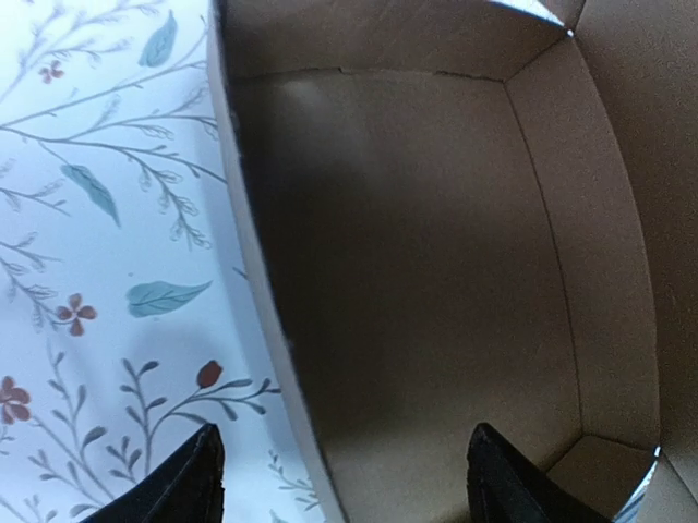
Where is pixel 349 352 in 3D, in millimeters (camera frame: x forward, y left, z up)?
(146, -2, -39)

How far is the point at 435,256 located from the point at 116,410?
148 mm

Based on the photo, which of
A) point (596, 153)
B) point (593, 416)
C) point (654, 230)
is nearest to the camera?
point (654, 230)

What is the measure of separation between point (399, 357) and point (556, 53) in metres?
0.18

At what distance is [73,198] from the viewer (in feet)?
0.37

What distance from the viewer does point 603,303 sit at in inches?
7.02

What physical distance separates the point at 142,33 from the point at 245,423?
6.72 inches

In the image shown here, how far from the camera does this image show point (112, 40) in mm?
122

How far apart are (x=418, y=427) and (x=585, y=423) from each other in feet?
0.46

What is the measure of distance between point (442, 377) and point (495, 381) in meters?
0.04

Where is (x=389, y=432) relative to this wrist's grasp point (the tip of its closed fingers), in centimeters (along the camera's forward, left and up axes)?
(5.5, -1.9, -2.3)

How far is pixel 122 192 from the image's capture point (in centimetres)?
12.0

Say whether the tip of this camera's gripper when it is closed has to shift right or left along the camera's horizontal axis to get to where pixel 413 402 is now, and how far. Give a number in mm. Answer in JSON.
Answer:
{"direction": "right", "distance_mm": 30}

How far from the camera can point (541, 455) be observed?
7.18 inches

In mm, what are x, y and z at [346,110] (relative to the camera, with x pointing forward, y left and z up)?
(160, 0, 66)

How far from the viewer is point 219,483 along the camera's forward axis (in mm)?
86

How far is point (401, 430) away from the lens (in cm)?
14.9

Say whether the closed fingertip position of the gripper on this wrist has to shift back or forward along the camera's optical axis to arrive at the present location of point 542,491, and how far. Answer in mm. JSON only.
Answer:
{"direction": "back", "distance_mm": 35}

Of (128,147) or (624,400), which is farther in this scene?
(624,400)

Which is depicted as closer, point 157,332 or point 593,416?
point 157,332

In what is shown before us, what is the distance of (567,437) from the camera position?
193 mm

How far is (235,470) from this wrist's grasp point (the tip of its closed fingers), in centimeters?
6.0

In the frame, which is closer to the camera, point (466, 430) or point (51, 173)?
point (51, 173)

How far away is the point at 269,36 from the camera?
0.12m

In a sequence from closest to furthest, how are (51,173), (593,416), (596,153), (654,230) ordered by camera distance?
(51,173), (654,230), (596,153), (593,416)

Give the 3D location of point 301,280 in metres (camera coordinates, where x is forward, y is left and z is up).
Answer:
(0.142, 0.017, -0.009)

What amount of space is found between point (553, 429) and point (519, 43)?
0.741 feet
